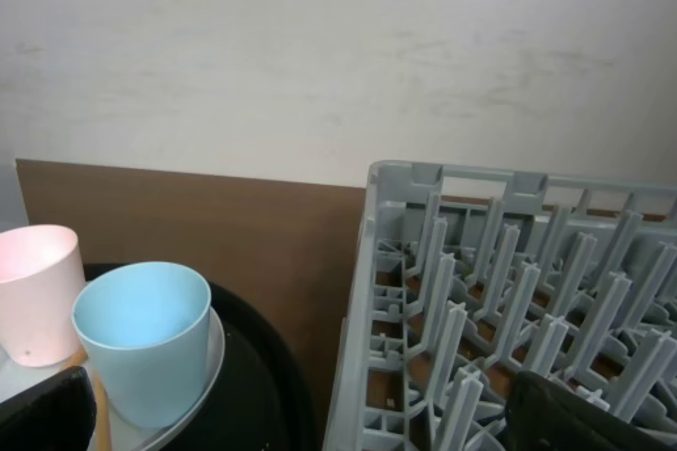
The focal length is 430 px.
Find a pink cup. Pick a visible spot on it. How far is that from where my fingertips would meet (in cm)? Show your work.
Where the fingertips would meet: pixel (293, 391), depth ≈ 9.5 cm
Pink cup: pixel (30, 279), depth ≈ 26.3 cm
Forward = object depth - fingertip depth = 26.3 - 9.5 = 16.8 cm
Right of the fingertips ≈ -16.3 cm
Down from the fingertips ≈ -0.7 cm
Total distance = √(forward² + right² + down²) = √(16.8² + (-16.3)² + (-0.7)²) = 23.4 cm
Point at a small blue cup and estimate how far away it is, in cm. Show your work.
Pixel: (142, 308)
Edges: (122, 268), (190, 407)
Apparent size = √((190 - 122)² + (407 - 268)²) = 155 px
Actual size ≈ 9.5 cm
Distance = focal length × actual size / apparent size = 430 × 9.5 / 155 = 26.4 cm
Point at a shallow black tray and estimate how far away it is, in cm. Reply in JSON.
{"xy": [249, 433], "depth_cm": 26.8}
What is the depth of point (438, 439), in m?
0.218
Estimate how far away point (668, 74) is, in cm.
49.1
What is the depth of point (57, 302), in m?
0.282
